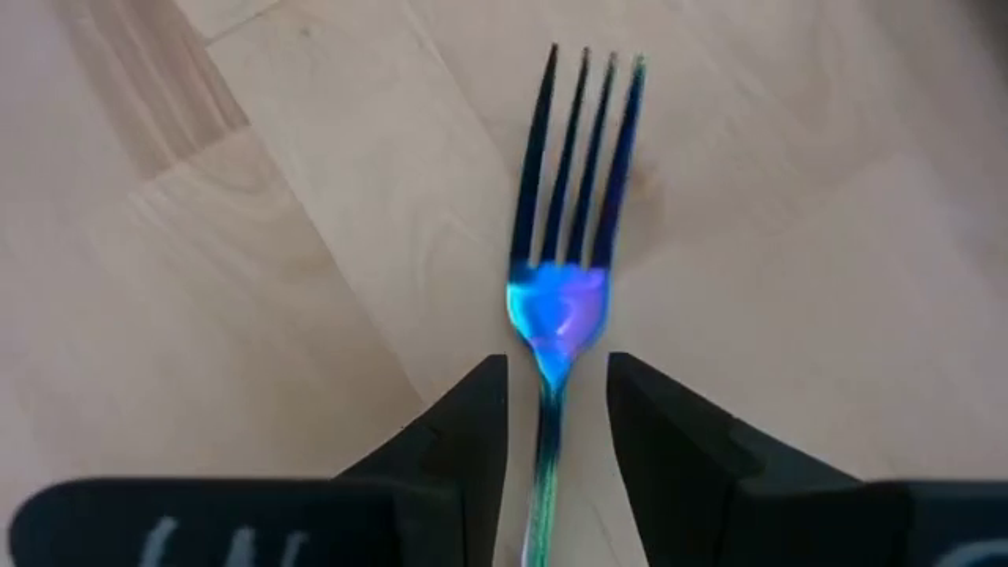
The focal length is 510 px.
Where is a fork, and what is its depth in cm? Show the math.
Position in the image: (558, 289)
Edge pixels: (507, 298), (605, 314)
Apparent size = sqrt((605 - 507)^2 + (314 - 298)^2) = 99 px
Actual size ≈ 2.4 cm
Distance = focal length * actual size / apparent size = 510 * 2.4 / 99 = 12.4 cm
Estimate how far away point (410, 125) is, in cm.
12.3
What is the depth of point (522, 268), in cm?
12.1
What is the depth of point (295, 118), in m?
0.12
